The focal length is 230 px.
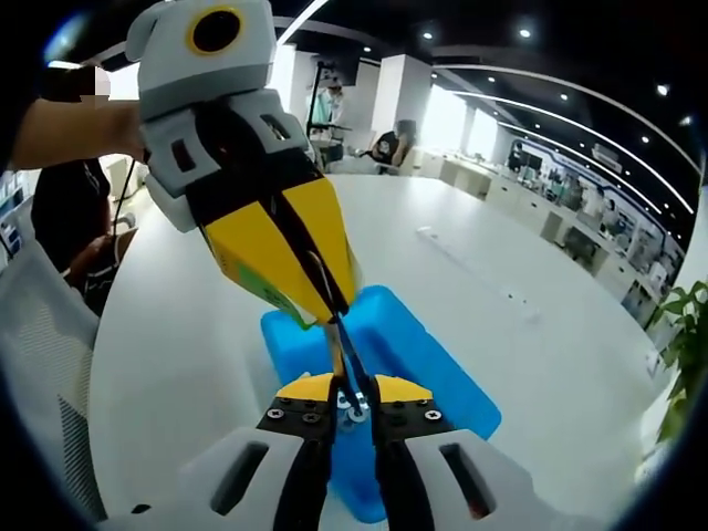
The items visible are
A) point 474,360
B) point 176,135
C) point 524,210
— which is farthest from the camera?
point 524,210

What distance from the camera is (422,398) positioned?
3.27 inches

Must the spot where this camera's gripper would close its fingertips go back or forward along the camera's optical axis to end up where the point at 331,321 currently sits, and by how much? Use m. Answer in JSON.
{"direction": "back", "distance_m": 0.048}

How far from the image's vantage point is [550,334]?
0.266 m

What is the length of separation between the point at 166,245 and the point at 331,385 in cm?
39.7

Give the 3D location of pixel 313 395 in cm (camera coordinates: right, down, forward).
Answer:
(-1.7, 5.0, 8.4)

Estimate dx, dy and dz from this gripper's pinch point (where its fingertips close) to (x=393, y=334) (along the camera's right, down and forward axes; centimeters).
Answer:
(3.2, -0.1, 9.1)

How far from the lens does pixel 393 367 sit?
8.16 inches

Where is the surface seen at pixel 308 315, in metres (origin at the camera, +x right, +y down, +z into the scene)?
(-0.015, 0.014, 0.074)

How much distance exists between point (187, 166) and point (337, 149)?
2.479 m

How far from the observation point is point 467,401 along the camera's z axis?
14.7 cm

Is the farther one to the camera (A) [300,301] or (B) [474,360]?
(B) [474,360]

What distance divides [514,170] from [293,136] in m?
5.713

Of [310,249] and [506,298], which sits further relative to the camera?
[506,298]

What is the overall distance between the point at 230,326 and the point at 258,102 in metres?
0.208

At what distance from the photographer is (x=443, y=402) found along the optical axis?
0.166 m

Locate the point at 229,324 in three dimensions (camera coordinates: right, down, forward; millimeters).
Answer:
(-132, 56, 217)

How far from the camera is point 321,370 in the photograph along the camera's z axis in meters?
0.197

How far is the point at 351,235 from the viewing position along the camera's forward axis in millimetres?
418

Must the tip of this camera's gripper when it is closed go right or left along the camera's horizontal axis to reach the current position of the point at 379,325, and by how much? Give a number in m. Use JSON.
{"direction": "right", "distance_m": 0.021}

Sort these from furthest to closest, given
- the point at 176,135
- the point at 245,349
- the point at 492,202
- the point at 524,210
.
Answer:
the point at 492,202 > the point at 524,210 > the point at 245,349 > the point at 176,135

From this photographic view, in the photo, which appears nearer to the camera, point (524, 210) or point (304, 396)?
point (304, 396)

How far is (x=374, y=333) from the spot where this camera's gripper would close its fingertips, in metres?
0.111

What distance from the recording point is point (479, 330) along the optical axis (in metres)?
0.264

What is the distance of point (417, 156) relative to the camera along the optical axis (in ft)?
10.663

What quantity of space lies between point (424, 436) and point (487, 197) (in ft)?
9.283

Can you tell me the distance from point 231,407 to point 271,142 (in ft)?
0.626
